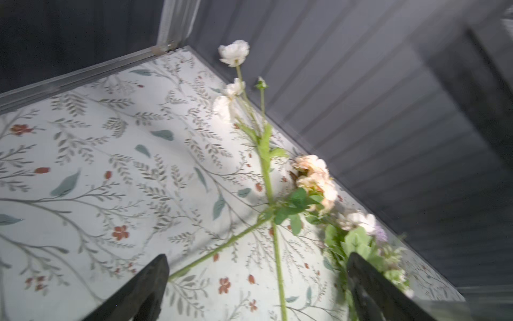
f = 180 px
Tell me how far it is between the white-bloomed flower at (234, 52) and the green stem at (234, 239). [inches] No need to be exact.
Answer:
12
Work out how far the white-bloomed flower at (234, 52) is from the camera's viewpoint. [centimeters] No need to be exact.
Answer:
35
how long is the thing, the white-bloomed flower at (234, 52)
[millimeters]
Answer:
60
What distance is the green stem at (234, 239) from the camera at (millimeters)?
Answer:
249
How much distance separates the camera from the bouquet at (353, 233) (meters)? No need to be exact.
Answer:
0.29
